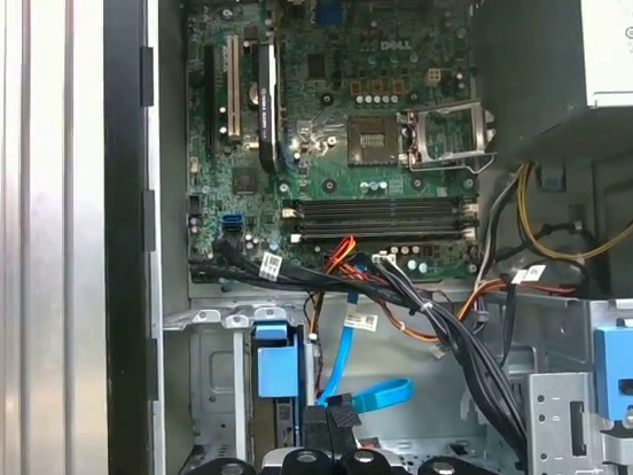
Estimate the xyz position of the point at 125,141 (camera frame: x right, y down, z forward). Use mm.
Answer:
(-97, -48, 227)

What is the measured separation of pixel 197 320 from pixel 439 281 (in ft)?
0.754

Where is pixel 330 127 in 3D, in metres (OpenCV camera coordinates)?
(0.012, -0.093, 0.392)

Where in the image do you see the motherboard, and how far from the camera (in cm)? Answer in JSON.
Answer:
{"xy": [348, 142], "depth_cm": 39.1}

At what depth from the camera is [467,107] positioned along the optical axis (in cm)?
37.8

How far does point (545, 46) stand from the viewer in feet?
0.975

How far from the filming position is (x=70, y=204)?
0.397 metres

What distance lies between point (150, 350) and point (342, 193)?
0.712 feet

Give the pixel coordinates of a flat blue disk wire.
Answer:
[367,396]

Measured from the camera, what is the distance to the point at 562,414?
0.239 m

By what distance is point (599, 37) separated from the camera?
0.259m

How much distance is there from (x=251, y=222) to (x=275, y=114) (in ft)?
0.326

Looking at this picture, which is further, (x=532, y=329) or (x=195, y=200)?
(x=195, y=200)

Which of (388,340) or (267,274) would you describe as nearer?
(267,274)

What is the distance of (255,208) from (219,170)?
44mm

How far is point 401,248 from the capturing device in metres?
0.377

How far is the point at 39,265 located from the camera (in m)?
0.393

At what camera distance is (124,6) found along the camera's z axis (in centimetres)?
23.1

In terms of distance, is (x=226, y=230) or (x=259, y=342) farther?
(x=226, y=230)
